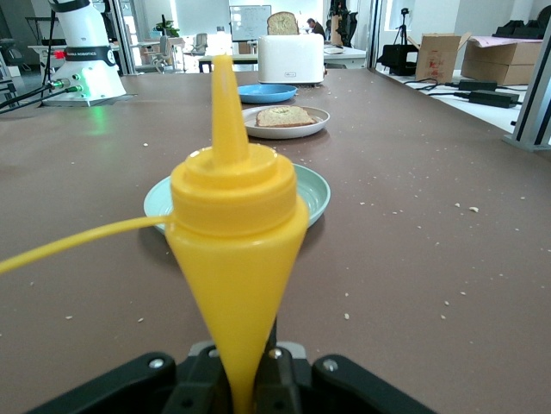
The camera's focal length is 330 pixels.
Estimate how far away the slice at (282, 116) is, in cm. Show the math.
Actual size ≈ 11.1 cm
Endpoints: (256, 116), (310, 116)
Size in the image = 310 - 256 = 54 px
Distance from the camera = focal length · actual size / size in the image = 330 · 11.1 / 54 = 67.8 cm
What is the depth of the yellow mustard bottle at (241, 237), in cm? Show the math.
Actual size ≈ 3.6 cm
Endpoints: (171, 217), (296, 253)
Size in the image = √((296 - 171)² + (253 - 217)²) = 130 px
Distance from the camera = focal length · actual size / size in the image = 330 · 3.6 / 130 = 9.1 cm
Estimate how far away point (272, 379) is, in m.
0.103
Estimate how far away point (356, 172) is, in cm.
47.5
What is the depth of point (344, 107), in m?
0.857
